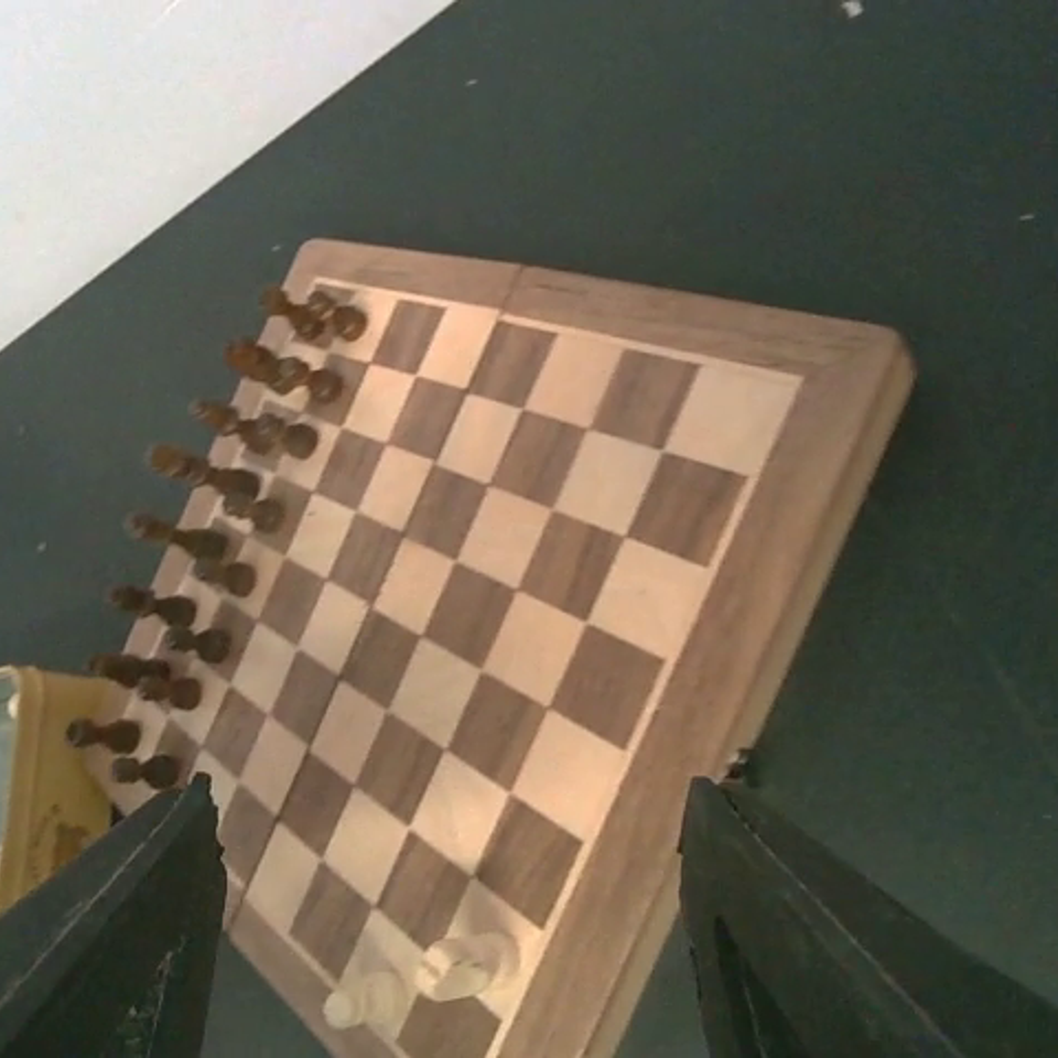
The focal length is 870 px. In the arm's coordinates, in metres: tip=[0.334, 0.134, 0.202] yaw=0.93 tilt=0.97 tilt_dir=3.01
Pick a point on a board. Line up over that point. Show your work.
Board: pixel (574, 501)
Spot straight below the gripper: (844, 839)
Error right in the picture ≈ -0.064 m
Error up in the picture ≈ 0.109 m
Picture right, in the arm's axes = (cos(yaw), sin(yaw)) = (cos(0.93), sin(0.93)) = (0.598, 0.802)
Picture up, in the arm's axes = (-sin(yaw), cos(yaw)) = (-0.802, 0.598)
Move = error right · picture right + error up · picture up = -0.064 · (0.598, 0.802) + 0.109 · (-0.802, 0.598) = (-0.126, 0.014) m
Goal = tip + move = (0.334, 0.134) + (-0.126, 0.014) = (0.208, 0.148) m
Distance to move = √((-0.126)² + 0.014²) = 0.127 m
Lined up to begin with (within 0.02 m)? 0.127 ≥ 0.02, so no
